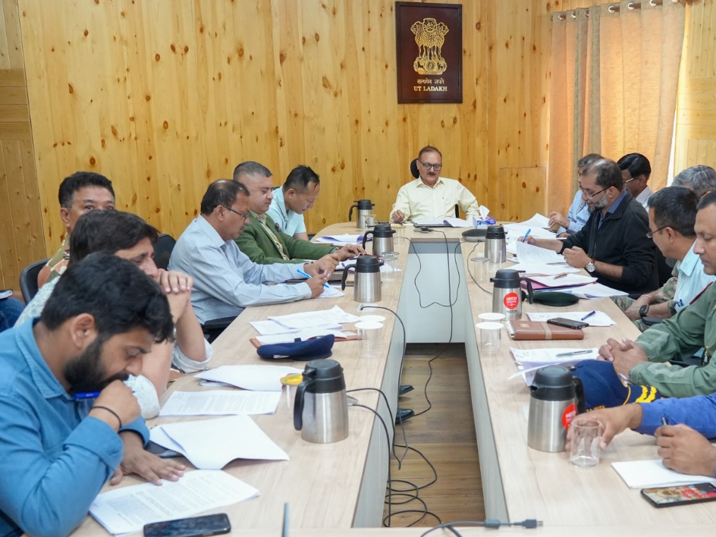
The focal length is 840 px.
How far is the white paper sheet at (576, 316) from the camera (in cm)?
325.8
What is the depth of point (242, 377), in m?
2.521
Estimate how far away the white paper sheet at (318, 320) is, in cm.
327.0
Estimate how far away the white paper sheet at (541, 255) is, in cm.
468.0
